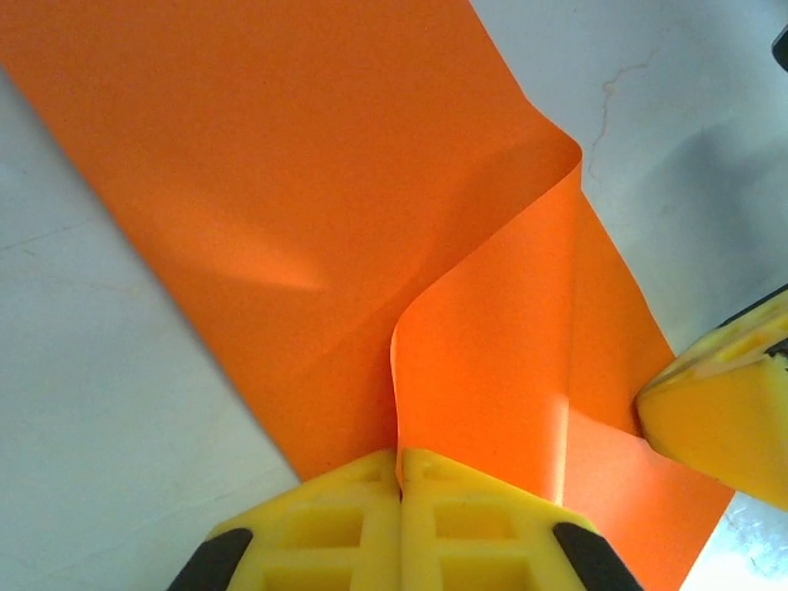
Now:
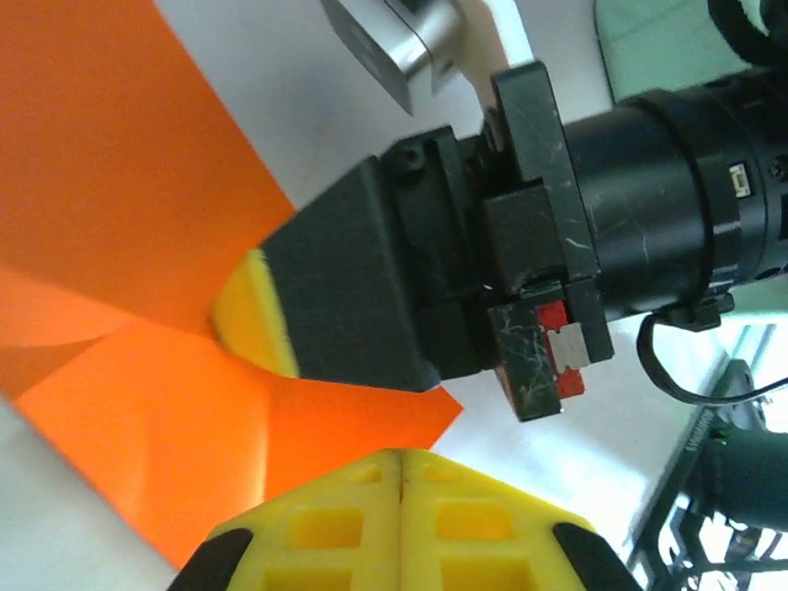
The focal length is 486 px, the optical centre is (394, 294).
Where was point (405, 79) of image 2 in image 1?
moved
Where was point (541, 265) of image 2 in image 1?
moved
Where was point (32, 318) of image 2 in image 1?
[295, 306]
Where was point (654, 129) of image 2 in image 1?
moved
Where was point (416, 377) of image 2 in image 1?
moved
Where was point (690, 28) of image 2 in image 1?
out of view
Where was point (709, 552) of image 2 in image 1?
out of view
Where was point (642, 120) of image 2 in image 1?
moved
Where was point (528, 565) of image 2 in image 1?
on the gripper
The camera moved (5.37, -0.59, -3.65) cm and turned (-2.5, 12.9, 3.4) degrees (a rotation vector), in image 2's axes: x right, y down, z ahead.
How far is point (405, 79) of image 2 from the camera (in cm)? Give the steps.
Match in image 1: it moved, so can't triangulate
Depth: about 13.4 cm
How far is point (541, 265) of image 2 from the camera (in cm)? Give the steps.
Match in image 1: it moved, so can't triangulate
Depth: about 9.2 cm
